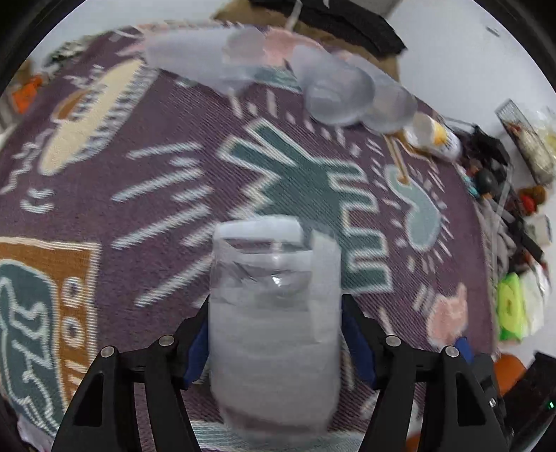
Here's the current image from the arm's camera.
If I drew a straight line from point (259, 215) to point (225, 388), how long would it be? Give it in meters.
0.122 meters
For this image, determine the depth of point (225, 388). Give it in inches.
2.8 inches
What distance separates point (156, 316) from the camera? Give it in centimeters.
11.6 centimeters
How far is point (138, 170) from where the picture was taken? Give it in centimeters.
15.0 centimeters
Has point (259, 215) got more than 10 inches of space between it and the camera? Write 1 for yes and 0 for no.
0
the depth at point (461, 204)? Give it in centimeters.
29.5 centimeters
